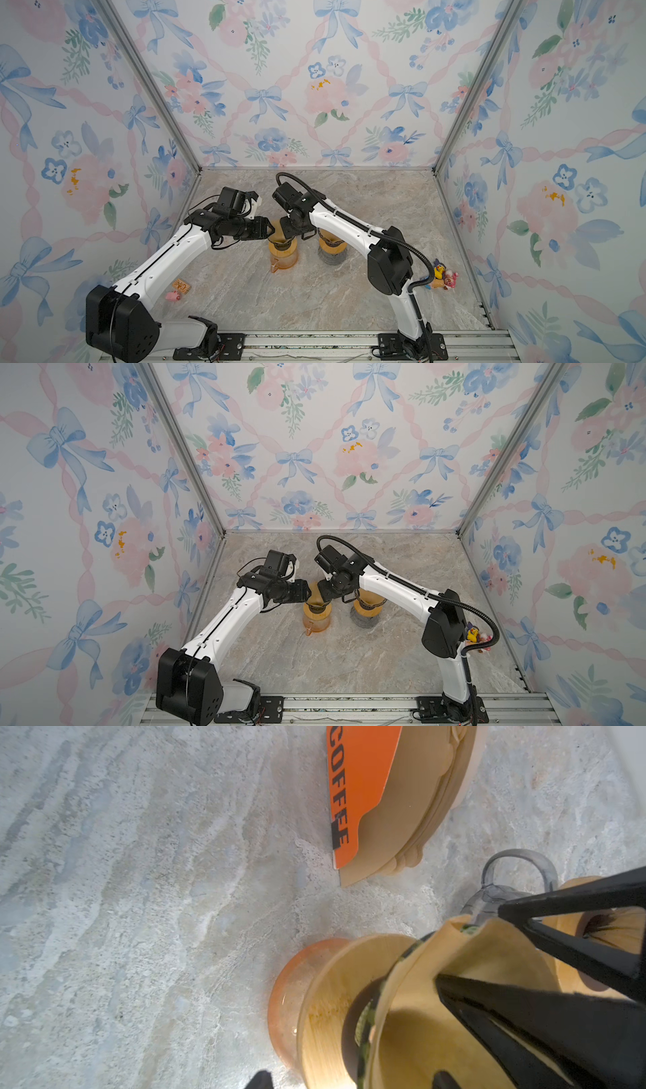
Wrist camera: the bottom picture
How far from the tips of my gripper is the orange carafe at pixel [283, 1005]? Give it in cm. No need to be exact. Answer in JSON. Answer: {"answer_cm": 15}
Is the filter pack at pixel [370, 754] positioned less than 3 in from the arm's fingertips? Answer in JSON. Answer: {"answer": false}
